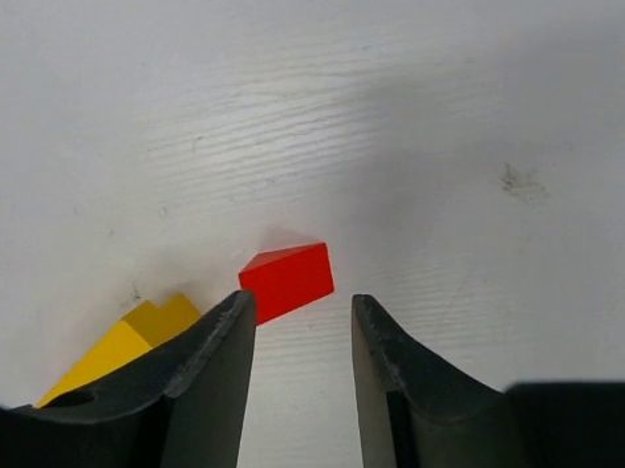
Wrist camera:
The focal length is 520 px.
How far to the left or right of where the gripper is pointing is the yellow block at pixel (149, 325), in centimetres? 6.9 cm left
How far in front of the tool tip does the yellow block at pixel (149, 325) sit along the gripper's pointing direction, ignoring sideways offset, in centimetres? 3.2 cm
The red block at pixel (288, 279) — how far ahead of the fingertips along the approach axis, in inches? 2.1 in
